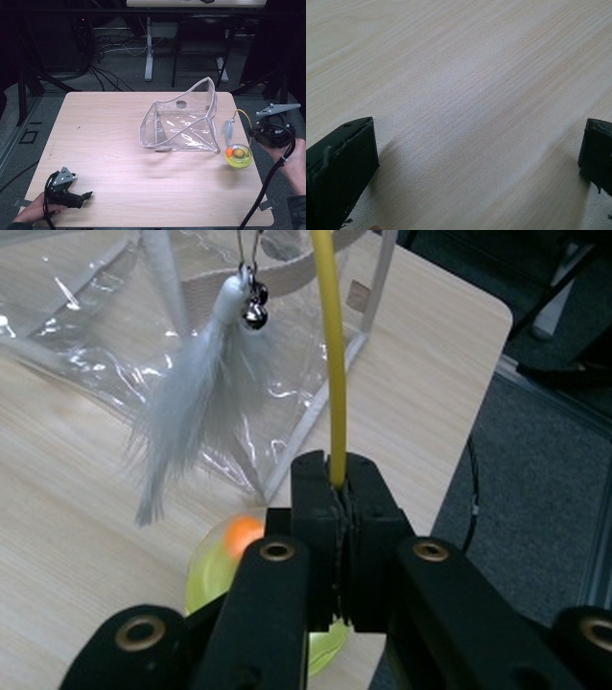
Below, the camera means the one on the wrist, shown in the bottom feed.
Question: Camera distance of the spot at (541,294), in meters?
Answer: 1.417 meters.

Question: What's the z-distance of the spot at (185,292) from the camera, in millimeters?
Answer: 177 millimeters.

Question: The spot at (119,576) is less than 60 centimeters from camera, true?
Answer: Yes.

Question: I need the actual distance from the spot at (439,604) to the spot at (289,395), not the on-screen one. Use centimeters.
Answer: 30.7 centimeters.

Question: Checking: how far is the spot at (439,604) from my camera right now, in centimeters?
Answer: 5.9 centimeters.

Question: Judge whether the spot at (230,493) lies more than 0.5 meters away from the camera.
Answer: No.

